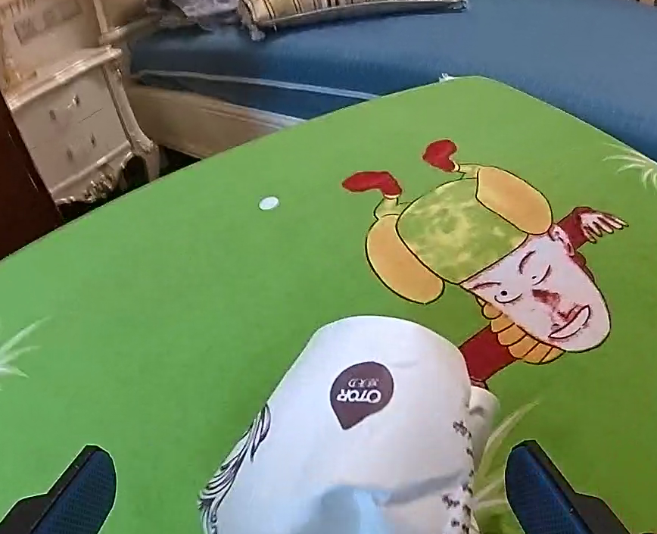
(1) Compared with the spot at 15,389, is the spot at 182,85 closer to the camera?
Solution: No.
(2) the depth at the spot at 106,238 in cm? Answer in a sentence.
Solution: The depth is 24.0 centimeters.
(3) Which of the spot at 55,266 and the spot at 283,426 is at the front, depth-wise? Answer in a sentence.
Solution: The spot at 283,426 is in front.
